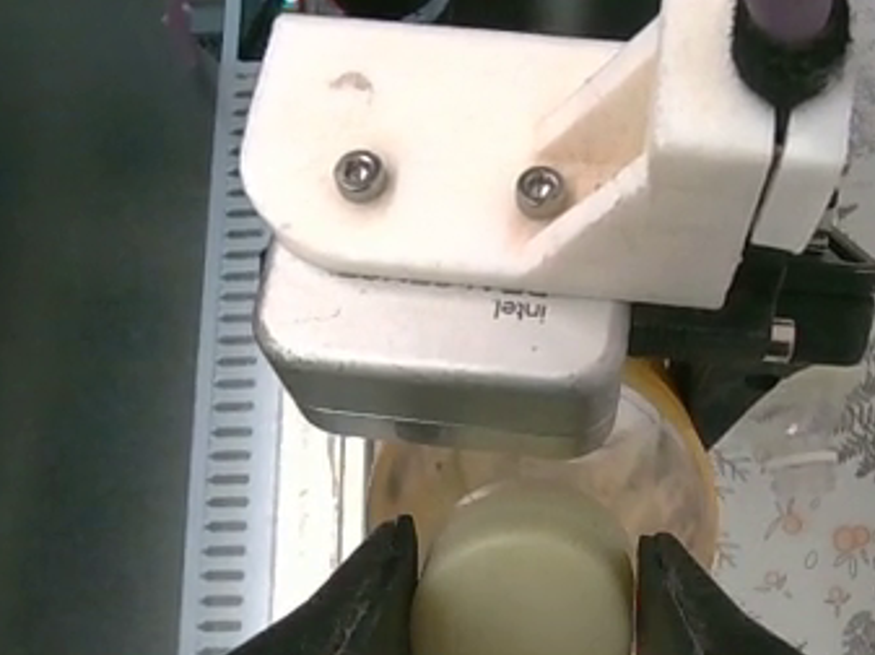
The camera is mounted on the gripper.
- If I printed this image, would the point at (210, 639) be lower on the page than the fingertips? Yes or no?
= Yes
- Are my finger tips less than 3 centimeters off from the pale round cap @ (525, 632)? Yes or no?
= Yes
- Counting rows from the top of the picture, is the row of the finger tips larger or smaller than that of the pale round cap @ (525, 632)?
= Smaller
